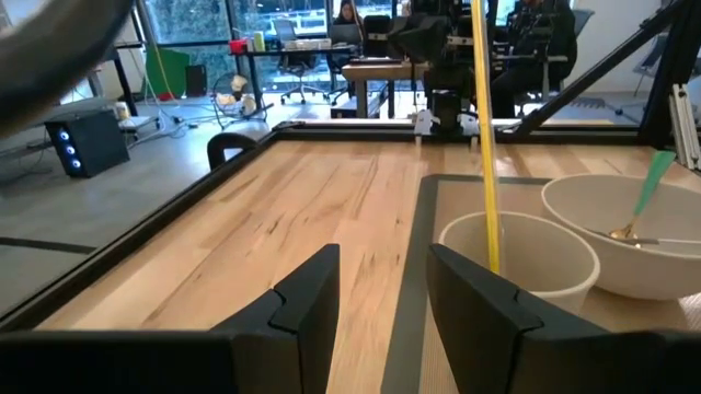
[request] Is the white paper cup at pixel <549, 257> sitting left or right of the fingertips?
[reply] right
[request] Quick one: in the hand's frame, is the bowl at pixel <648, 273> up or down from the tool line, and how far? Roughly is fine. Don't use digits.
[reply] eight centimetres down
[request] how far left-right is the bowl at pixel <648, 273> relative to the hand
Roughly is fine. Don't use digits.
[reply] twenty-one centimetres right
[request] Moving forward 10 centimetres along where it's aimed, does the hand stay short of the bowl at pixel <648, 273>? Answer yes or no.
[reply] yes
